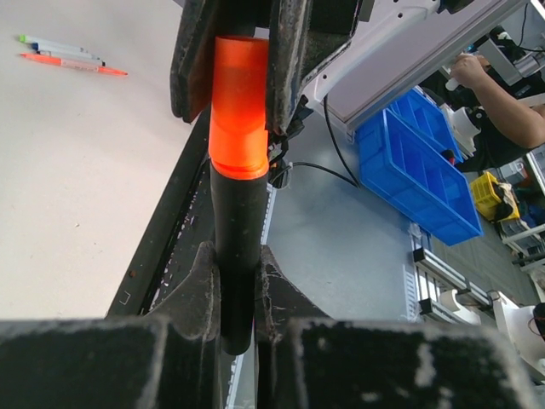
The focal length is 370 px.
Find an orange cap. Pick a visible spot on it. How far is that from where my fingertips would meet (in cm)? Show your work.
Where the fingertips would meet: at (241, 249), depth ≈ 14.9 cm
Orange cap: at (238, 134), depth ≈ 9.9 cm
Ahead = object depth − fingertip depth = 9.9 − 14.9 = -5.0 cm
Right of the fingertips ≈ 0.0 cm
Down from the fingertips ≈ -3.7 cm
Straight-line distance = √(ahead² + right² + down²) = √((-5.0)² + 0.0² + (-3.7)²) = 6.2 cm
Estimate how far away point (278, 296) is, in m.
0.089
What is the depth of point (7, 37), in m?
0.453
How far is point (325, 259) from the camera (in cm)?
62.8
